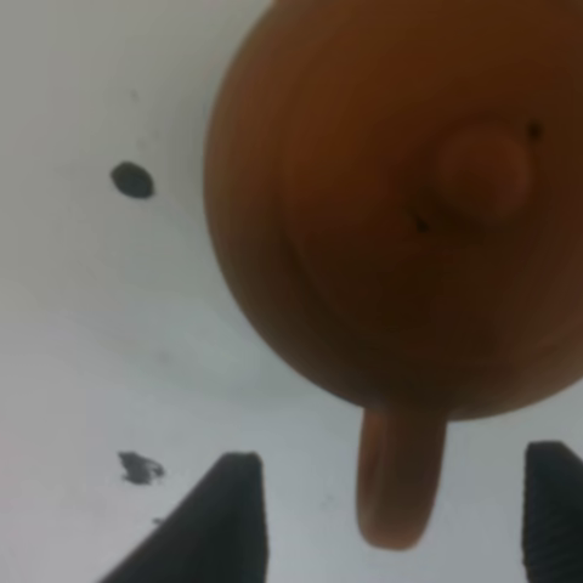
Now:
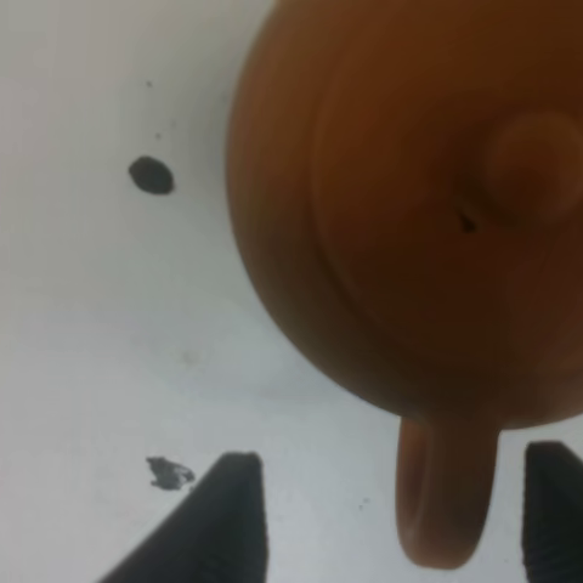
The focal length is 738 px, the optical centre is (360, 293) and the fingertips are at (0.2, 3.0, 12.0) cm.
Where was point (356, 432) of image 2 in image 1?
[325, 429]
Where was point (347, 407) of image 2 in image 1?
[317, 405]
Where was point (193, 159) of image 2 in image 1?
[173, 167]
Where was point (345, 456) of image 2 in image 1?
[314, 452]
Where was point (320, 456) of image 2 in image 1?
[289, 453]
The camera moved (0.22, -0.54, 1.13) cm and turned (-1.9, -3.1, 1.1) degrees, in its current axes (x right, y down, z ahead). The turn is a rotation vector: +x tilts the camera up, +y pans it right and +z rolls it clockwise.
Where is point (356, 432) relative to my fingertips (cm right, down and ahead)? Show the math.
In image 1: (325, 429)
Lens distortion: small
Corrected for the turn = (325, 429) rotated by (1.9, 3.1, -1.1) degrees = (367, 404)
Disparity in y = 404 - 432 = -28 px
Pixels from centre = 404 - 293 = 111 px
Depth = (focal length * move down - pixels from centre * move ahead) / disparity = (738 * (-0.54) - 111 * 1.13) / (-28) = (-398.52 - 125.43) / (-28) = -523.95 / (-28) = 18.7 cm
Right of the camera = (x - centre x) * depth / focal length = (356 - 360) * 18.7 / 738 = -0.1 cm
Down from the camera = (y - centre y) * depth / focal length = (432 - 293) * 18.7 / 738 = 3.5 cm
Offset = (right, down, depth) - fingertips = (-0.1, 3.5, 18.7) - (0.2, 3.0, 12.0) = (-0.3, 0.5, 6.7) cm
Between the fingers? no
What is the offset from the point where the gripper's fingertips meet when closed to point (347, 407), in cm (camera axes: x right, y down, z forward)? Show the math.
In image 1: (317, 405)
Lens distortion: small
Corrected for the turn = (317, 405) rotated by (1.9, 3.1, -1.1) degrees = (359, 380)
Disparity in y = 380 - 407 = -27 px
Pixels from centre = 380 - 293 = 87 px
Depth = (focal length * move down - pixels from centre * move ahead) / disparity = (738 * (-0.54) - 87 * 1.13) / (-27) = (-398.52 - 98.31) / (-27) = -496.83 / (-27) = 18.4 cm
Right of the camera = (x - centre x) * depth / focal length = (347 - 360) * 18.4 / 738 = -0.3 cm
Down from the camera = (y - centre y) * depth / focal length = (407 - 293) * 18.4 / 738 = 2.8 cm
Offset = (right, down, depth) - fingertips = (-0.3, 2.8, 18.4) - (0.2, 3.0, 12.0) = (-0.5, -0.2, 6.4) cm
Between the fingers? no
